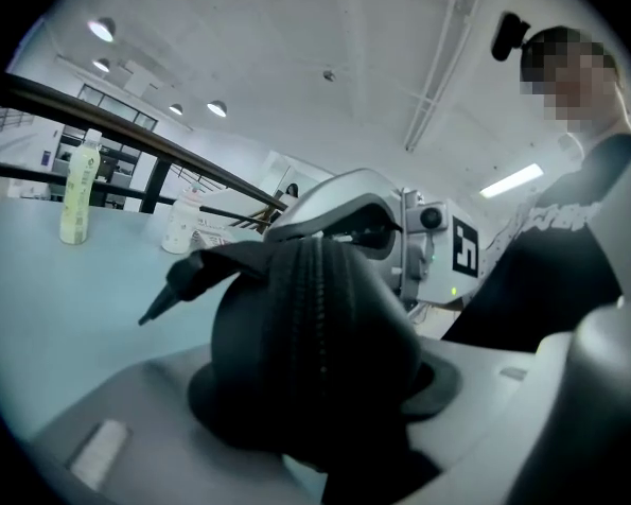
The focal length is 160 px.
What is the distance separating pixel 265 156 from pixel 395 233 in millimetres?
4796

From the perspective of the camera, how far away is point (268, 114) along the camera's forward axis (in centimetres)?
338.4

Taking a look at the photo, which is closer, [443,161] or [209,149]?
[443,161]

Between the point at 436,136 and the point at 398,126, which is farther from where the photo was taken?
the point at 398,126

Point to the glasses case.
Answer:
(311, 331)

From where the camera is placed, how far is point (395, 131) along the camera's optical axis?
2641 mm

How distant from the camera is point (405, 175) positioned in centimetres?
286.5

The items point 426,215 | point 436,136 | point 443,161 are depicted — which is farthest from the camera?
point 443,161

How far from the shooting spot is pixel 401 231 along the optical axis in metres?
0.128

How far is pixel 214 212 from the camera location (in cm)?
84.2

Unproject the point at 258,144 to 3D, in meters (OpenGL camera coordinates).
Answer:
(-1.633, 3.008, -3.873)

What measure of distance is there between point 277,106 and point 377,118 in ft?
8.530

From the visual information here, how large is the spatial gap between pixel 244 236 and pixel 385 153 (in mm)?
3449

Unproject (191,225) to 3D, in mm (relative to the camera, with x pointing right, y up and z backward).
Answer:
(-329, 71, -365)

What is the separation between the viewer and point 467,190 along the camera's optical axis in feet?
8.201

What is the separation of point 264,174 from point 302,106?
2.044 m

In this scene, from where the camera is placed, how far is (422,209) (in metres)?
0.121

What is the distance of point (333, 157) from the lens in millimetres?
3205
